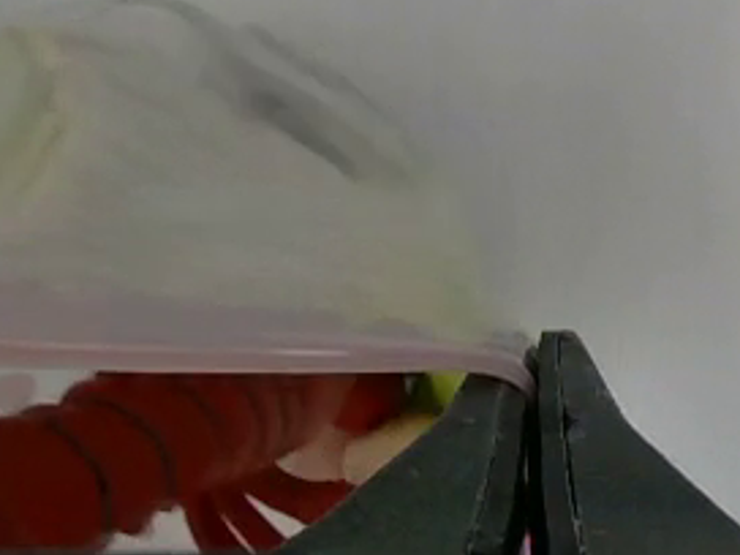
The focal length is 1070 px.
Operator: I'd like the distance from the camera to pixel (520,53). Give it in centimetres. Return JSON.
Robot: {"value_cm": 48.4}
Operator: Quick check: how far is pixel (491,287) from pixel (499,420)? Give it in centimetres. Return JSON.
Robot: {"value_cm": 37.3}
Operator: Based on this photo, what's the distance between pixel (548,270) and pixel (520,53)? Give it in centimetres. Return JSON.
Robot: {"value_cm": 10.2}
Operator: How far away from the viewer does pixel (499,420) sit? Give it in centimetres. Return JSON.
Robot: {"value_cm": 10.7}
